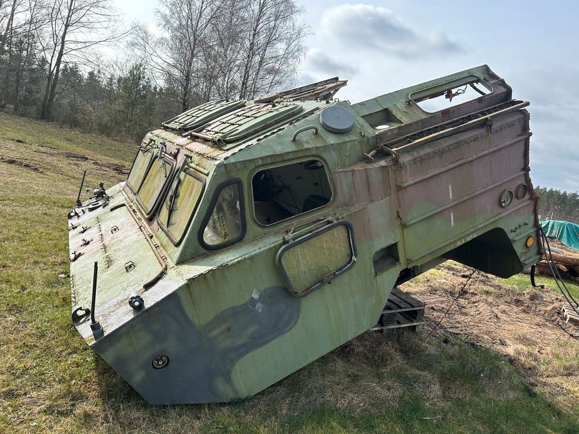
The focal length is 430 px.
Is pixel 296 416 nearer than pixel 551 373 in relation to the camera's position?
Yes

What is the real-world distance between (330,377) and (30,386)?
2.71 meters

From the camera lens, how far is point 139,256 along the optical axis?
12.7 feet

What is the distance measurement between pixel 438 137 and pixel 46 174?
11048mm

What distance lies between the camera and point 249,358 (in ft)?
11.1

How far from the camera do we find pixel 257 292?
3.36 m

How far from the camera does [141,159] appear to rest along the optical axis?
6300 mm

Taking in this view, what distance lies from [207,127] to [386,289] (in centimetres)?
263

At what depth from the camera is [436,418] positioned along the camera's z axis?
4077 mm

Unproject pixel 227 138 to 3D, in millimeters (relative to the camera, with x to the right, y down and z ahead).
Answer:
(-559, -703, 3832)

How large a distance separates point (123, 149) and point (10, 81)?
979cm

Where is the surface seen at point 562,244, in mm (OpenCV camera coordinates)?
(11710, 1180, 18146)

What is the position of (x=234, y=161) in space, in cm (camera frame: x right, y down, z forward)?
(-44, -45, 347)

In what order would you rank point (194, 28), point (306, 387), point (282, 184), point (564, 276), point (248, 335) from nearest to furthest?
1. point (248, 335)
2. point (306, 387)
3. point (282, 184)
4. point (564, 276)
5. point (194, 28)

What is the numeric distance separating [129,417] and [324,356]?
7.03ft

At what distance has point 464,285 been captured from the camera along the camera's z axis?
759cm

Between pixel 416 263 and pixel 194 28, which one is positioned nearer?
pixel 416 263

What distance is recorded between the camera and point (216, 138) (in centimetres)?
392

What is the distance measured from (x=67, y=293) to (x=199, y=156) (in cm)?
282

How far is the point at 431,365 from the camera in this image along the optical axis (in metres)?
5.03

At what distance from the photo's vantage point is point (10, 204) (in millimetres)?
8299

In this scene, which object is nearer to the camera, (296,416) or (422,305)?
(296,416)

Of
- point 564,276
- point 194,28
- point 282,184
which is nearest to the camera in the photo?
point 282,184
